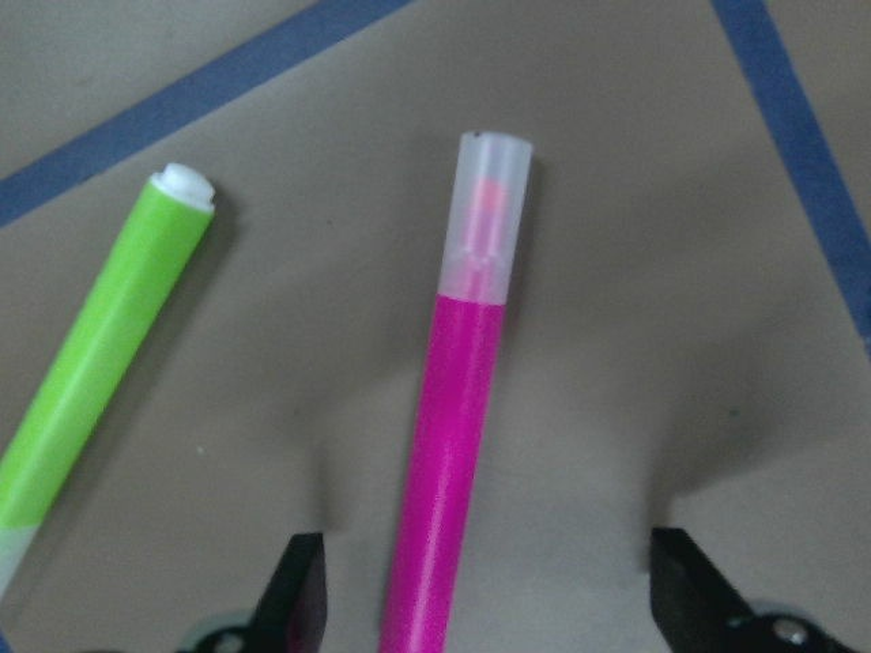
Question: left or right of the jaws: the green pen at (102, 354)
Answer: left

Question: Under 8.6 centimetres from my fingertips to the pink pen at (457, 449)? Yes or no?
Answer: yes

